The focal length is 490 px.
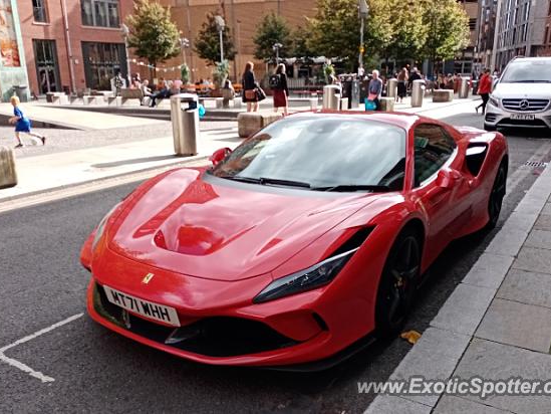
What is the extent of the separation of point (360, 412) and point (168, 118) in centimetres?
2033

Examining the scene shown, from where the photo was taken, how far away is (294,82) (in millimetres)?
42308

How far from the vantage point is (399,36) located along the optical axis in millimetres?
33849

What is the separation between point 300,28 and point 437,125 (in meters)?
51.2

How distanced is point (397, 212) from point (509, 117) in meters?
10.7

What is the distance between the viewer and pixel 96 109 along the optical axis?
25826 mm

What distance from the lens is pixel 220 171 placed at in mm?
3872

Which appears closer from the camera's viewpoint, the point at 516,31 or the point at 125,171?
the point at 125,171

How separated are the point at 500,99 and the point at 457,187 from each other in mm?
9661

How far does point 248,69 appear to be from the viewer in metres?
15.0

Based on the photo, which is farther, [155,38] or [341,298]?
[155,38]

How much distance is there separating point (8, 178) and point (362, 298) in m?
6.84

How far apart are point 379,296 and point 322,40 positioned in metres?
32.9

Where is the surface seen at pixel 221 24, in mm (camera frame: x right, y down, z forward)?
(-3792, -12749, 34637)

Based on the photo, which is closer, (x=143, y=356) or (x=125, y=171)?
(x=143, y=356)

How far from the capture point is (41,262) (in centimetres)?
447

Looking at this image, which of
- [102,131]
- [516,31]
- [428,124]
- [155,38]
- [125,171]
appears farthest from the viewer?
[516,31]

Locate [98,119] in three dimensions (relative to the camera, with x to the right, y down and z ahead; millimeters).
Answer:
(-6906, -3434, 19365)

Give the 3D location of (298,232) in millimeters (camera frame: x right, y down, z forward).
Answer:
(127, 141, 2720)

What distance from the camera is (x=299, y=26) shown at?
5502cm

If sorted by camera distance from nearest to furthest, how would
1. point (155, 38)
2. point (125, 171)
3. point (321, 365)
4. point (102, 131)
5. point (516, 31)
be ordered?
point (321, 365) → point (125, 171) → point (102, 131) → point (155, 38) → point (516, 31)

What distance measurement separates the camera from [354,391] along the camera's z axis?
104 inches

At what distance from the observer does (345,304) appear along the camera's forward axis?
253 cm
